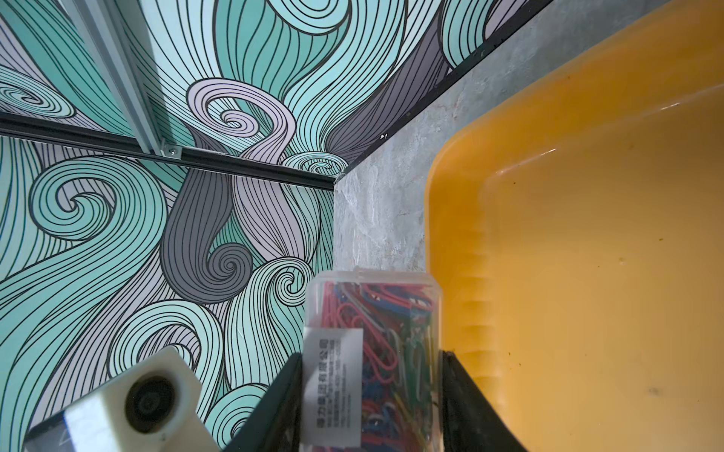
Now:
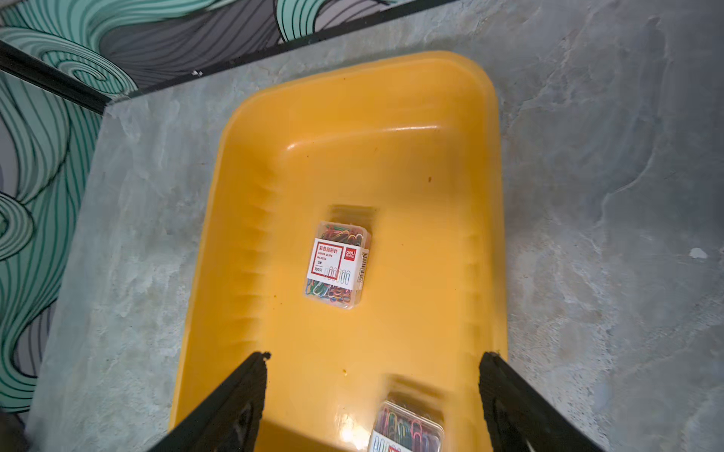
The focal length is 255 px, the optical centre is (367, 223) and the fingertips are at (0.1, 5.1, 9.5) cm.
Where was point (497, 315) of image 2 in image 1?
out of view
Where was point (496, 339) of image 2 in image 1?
out of view
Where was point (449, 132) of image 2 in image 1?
out of view
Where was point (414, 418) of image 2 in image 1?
out of view
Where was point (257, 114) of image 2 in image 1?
[457, 155]
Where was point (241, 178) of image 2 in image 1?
[447, 227]
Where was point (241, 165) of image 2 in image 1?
[447, 211]
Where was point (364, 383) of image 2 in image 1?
out of view
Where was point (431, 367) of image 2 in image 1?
out of view
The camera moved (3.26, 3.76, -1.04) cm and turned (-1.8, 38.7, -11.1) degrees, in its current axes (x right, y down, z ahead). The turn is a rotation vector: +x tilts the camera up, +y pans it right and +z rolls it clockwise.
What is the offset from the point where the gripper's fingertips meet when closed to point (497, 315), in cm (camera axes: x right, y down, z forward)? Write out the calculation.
Match in image 1: out of view, so can't triangulate
Depth ~ 15.3 cm
Right of the camera ~ 7.8 cm
Down from the camera ~ 5.2 cm
Offset = (right, down, depth) - fingertips = (7.8, 5.2, 15.3) - (0.1, 5.1, 9.5) = (7.7, 0.1, 5.8) cm
Between the fingers? no
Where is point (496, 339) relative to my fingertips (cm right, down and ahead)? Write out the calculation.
Match in image 1: out of view, so can't triangulate
Depth ~ 15.2 cm
Right of the camera ~ 7.7 cm
Down from the camera ~ 6.5 cm
Offset = (right, down, depth) - fingertips = (7.7, 6.5, 15.2) - (0.1, 5.1, 9.5) = (7.6, 1.4, 5.7) cm
Between the fingers? no
